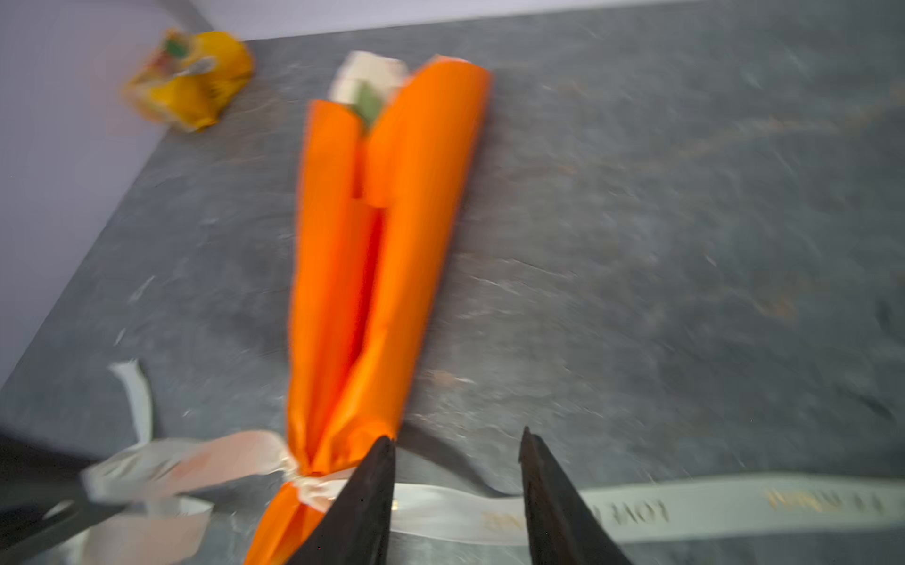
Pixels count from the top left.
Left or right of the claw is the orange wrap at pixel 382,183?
Left.
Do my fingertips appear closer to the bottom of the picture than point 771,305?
Yes.
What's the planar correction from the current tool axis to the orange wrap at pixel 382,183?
6 centimetres left, then 3 centimetres up.
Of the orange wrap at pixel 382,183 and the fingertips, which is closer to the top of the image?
The orange wrap at pixel 382,183.
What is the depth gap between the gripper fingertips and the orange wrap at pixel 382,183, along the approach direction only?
Roughly 20 centimetres.
